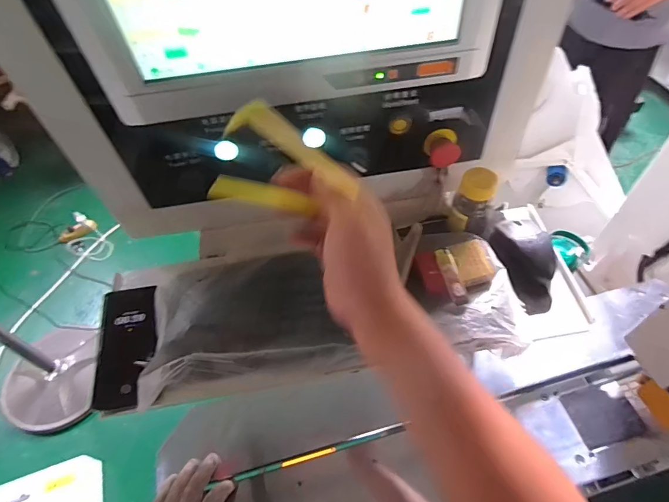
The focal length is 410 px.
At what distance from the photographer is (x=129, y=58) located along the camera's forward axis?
0.420 m

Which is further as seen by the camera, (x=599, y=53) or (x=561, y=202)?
(x=561, y=202)

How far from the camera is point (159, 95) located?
45.4cm

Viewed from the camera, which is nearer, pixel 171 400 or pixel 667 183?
pixel 171 400

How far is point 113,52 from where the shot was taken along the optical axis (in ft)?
1.360

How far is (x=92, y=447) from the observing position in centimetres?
137.7

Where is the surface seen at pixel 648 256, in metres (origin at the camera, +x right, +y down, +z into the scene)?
(0.710, 0.013, 0.904)

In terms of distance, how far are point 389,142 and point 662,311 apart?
0.426 metres

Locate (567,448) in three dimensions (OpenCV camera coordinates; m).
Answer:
(0.333, 0.283, 0.567)

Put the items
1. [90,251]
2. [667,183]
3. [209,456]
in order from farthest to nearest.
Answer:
1. [90,251]
2. [667,183]
3. [209,456]

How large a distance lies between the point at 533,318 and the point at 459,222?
0.520 ft

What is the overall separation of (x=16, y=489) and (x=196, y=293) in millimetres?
1168

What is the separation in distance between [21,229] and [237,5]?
1913 millimetres

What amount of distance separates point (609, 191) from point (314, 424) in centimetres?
141.2

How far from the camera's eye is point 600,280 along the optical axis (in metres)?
1.044

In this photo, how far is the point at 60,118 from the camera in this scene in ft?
1.585

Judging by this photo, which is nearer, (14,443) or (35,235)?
(14,443)

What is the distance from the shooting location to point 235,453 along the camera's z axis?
0.571 meters

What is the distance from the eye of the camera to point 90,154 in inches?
21.15

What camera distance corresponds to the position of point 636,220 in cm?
92.0

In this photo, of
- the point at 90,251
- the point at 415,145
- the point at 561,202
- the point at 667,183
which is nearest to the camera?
the point at 415,145

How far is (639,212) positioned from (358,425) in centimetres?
80.8

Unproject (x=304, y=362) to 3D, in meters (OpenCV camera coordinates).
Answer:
(-0.035, 0.131, 0.477)
